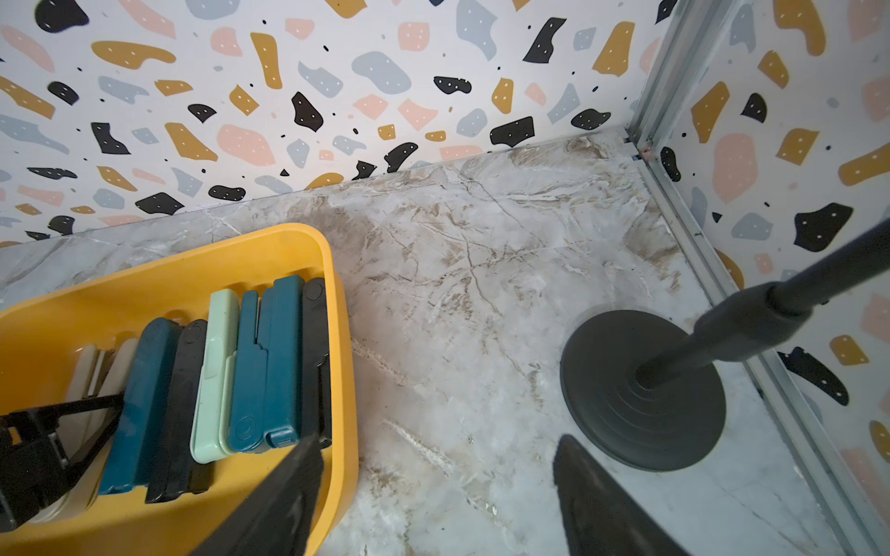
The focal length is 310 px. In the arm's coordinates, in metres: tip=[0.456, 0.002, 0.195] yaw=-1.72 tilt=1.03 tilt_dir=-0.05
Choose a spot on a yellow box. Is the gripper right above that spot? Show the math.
Yellow box: at (100, 311)
Spot straight below the gripper: (474, 473)
Error right in the image ≈ -0.365 m
Error up in the image ≈ 0.126 m
Image right, in the arm's axes = (cos(yaw), sin(yaw)) = (cos(-1.72), sin(-1.72)) = (-0.149, -0.989)
Image up, in the arm's axes = (-sin(yaw), cos(yaw)) = (0.989, -0.149)
Move = error right × image right + error up × image up = -0.365 × (-0.149, -0.989) + 0.126 × (0.989, -0.149) = (0.179, 0.342) m
New position = tip + move = (0.456, 0.002) + (0.179, 0.342) = (0.635, 0.344) m
Length of the move = √(0.179² + 0.342²) = 0.386 m
Lined up (within 0.02 m)? 0.386 ≥ 0.02, so no
